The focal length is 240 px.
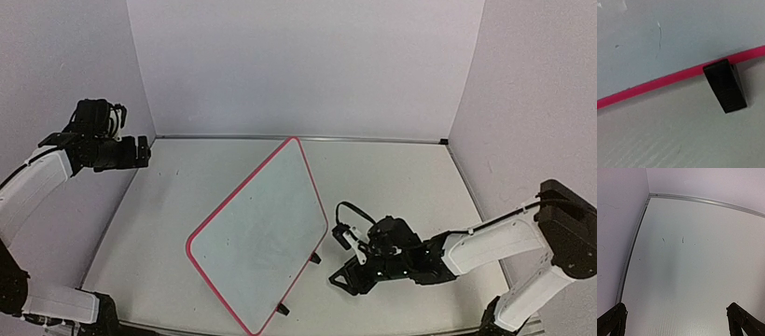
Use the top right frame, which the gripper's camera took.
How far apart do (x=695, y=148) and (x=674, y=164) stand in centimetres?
1.6

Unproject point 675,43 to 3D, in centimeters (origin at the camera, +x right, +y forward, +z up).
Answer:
(-0.3, 11.9, 2.0)

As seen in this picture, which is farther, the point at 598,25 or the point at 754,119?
the point at 754,119

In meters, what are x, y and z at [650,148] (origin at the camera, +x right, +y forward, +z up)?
(-0.020, 0.145, -0.040)

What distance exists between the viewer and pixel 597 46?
11.4cm

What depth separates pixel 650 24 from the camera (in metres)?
0.109

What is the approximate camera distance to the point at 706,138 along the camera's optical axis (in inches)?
5.34

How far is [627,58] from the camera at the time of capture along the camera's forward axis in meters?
0.122

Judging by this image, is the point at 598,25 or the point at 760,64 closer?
the point at 598,25

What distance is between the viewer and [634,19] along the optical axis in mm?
106

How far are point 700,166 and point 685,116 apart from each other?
0.032m

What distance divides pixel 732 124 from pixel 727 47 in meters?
0.044

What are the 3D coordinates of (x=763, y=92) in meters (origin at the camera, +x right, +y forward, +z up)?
(0.048, 0.134, -0.005)

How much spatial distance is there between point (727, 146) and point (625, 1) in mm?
93

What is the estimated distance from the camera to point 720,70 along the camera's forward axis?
0.121 metres

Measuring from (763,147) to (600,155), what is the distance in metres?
0.108

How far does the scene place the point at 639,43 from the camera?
0.382 feet

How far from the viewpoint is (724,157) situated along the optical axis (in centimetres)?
12.8

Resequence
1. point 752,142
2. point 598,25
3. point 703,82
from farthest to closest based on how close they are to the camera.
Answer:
point 703,82
point 752,142
point 598,25

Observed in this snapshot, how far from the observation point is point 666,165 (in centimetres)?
13.8

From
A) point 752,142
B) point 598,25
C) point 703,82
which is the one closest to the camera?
point 598,25

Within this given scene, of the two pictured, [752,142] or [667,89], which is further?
[667,89]

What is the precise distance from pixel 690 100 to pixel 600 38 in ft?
0.218
